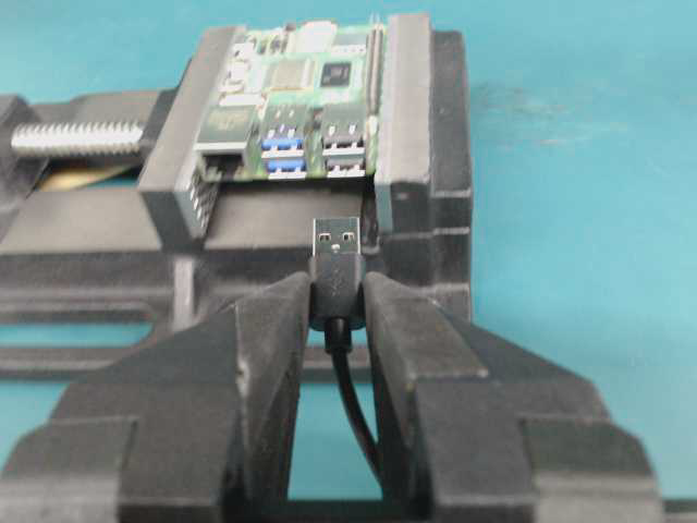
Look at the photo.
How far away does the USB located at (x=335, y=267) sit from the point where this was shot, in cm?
Somewhere near 16.4 centimeters.
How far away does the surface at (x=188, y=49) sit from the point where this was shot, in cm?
Somewhere near 39.5 centimeters.
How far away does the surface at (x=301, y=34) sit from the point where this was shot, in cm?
Somewhere near 27.3 centimeters.
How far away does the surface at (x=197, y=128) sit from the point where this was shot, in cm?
Somewhere near 23.9 centimeters.
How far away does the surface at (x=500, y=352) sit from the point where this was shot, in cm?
Somewhere near 9.6 centimeters.
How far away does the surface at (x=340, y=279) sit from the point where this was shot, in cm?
Somewhere near 16.4 centimeters.
